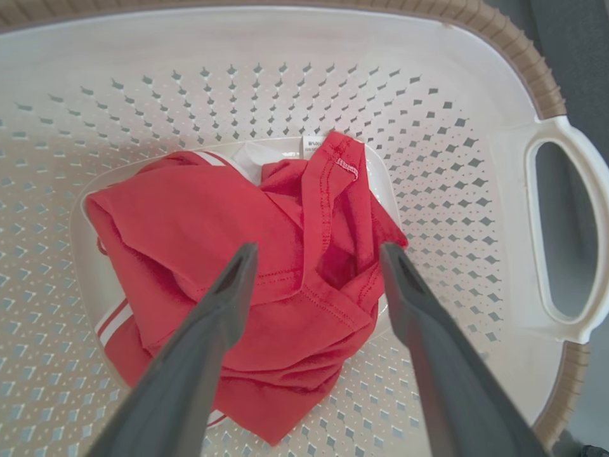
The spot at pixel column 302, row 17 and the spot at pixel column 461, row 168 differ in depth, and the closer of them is the spot at pixel column 302, row 17.
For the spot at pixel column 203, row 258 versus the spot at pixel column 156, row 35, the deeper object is the spot at pixel column 203, row 258.
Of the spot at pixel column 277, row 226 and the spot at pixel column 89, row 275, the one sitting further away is the spot at pixel column 89, row 275.
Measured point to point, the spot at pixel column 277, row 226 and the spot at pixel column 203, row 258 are 4.6 centimeters apart.
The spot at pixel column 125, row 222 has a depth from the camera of 17.1 centimeters.
